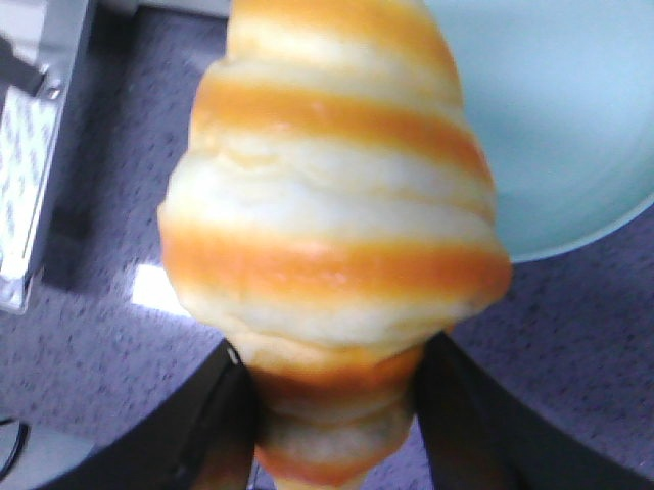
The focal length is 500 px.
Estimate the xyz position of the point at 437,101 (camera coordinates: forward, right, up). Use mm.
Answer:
(93, 21, 24)

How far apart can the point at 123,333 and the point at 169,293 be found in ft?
0.103

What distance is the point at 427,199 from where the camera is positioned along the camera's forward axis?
0.285 feet

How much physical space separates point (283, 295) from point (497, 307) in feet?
0.578

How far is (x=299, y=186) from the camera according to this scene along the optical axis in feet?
0.264

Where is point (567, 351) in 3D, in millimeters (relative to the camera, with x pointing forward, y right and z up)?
(228, 109, -53)

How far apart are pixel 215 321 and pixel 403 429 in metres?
0.038

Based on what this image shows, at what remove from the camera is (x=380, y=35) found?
87 millimetres

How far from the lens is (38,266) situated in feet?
0.753

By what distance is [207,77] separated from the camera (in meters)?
0.091

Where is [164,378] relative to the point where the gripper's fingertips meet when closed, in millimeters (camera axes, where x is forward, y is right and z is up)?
(136, -83, -41)

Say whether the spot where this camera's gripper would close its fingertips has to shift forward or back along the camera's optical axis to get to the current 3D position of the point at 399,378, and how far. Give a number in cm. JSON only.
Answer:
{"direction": "back", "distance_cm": 2.6}

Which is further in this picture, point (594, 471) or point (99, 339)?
point (99, 339)

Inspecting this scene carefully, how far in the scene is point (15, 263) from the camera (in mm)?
224

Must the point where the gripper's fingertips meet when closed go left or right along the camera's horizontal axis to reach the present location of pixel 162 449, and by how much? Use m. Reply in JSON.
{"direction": "left", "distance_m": 0.025}

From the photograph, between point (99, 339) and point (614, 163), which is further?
point (99, 339)

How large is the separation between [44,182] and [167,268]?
0.165m

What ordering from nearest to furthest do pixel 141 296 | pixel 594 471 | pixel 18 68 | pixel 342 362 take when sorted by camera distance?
pixel 594 471, pixel 342 362, pixel 18 68, pixel 141 296

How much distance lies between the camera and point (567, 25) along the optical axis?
22.9 centimetres

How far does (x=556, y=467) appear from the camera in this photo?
0.065 meters

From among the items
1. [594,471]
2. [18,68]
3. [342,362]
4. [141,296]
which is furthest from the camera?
[141,296]

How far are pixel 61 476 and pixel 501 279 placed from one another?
0.262ft

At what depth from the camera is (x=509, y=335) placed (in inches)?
9.11

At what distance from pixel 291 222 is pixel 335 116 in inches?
0.75

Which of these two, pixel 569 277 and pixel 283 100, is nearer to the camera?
pixel 283 100

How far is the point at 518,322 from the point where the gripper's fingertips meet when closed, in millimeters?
143

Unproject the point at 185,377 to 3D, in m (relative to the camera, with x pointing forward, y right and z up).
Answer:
(0.251, -0.069, -0.072)
